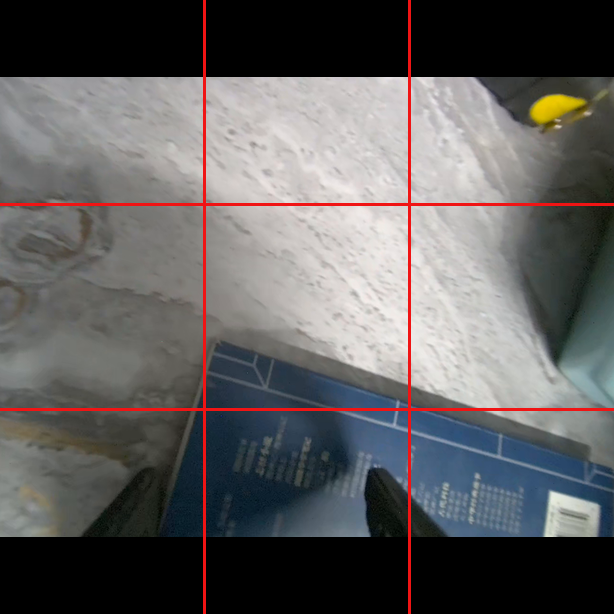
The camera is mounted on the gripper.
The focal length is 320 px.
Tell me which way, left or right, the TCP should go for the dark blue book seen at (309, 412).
Right.
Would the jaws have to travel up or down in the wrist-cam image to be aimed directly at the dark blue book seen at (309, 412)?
Shift up, then it points at the dark blue book seen at (309, 412).
